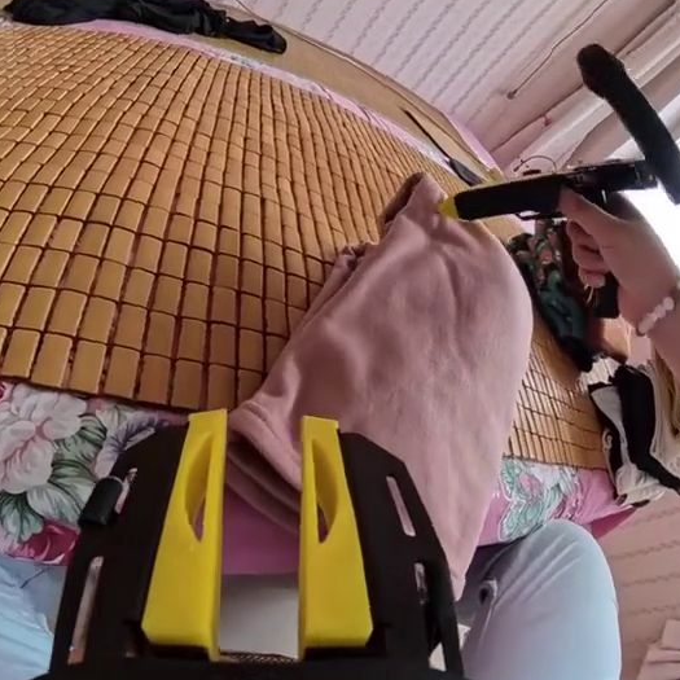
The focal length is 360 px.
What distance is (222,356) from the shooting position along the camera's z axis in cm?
27.8

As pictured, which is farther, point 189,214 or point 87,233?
point 189,214

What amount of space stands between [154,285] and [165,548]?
0.883ft

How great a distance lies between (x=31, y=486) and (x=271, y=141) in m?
0.57

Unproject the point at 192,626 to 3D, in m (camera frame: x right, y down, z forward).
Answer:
(-0.025, 0.051, 0.048)

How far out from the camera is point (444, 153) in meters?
1.18

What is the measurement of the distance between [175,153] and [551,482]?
693 millimetres

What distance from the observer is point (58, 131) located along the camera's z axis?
0.32 metres

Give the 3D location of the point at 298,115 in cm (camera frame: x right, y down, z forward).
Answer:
(-6.3, -45.3, 67.6)

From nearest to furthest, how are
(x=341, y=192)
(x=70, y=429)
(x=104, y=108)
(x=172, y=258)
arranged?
(x=70, y=429)
(x=172, y=258)
(x=104, y=108)
(x=341, y=192)

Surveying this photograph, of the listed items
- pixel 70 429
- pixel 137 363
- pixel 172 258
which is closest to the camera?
pixel 70 429

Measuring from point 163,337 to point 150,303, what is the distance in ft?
0.12

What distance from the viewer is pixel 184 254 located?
0.32m

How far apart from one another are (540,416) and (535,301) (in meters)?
0.36

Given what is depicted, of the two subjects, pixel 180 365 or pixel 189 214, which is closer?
pixel 180 365

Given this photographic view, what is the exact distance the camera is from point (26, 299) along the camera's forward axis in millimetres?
205

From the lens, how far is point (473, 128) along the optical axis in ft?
6.66

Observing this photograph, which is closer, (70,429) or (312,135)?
(70,429)

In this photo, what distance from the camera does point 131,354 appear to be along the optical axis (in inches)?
9.28

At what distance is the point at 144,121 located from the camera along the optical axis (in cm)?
40.5

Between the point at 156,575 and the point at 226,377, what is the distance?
0.22 m

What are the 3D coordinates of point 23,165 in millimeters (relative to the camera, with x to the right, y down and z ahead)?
(-306, -202, 266)

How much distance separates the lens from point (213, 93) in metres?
0.56
